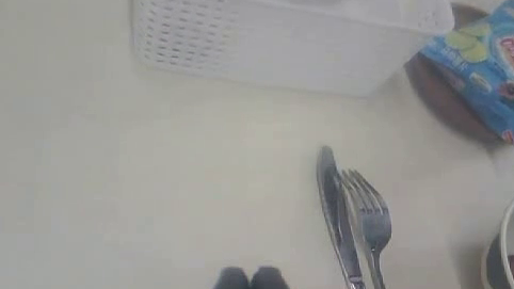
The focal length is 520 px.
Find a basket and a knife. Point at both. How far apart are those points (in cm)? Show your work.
Basket: at (269, 36), depth ~ 35.4 cm
Knife: at (335, 210), depth ~ 37.1 cm
Offset across the image ~ 12.7 cm
Depth offset = 37.1 - 35.4 = 1.7 cm
Distance = sqrt(offset across the image**2 + depth offset**2) = sqrt(12.7**2 + 1.7**2) = 12.8 cm
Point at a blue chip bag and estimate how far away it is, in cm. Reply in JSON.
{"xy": [510, 68], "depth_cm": 42.8}
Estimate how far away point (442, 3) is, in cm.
37.2
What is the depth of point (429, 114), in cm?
46.3
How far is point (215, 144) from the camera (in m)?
0.379
